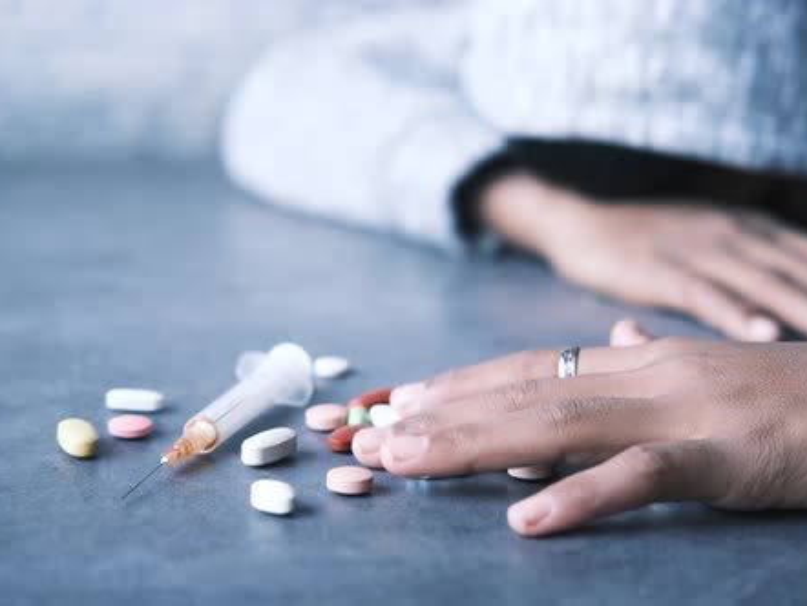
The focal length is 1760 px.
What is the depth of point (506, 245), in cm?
84.7
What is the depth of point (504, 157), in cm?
81.5
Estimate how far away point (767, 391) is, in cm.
51.1
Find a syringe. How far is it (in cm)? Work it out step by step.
Pixel: (243, 404)
Edges: (123, 495), (311, 358)
Span in the image = sqrt((311 - 123)^2 + (495 - 358)^2) = 233 px
Real span: about 7.6 cm
Depth = focal length * real span / span in the image = 1760 * 7.6 / 233 = 57.4 cm
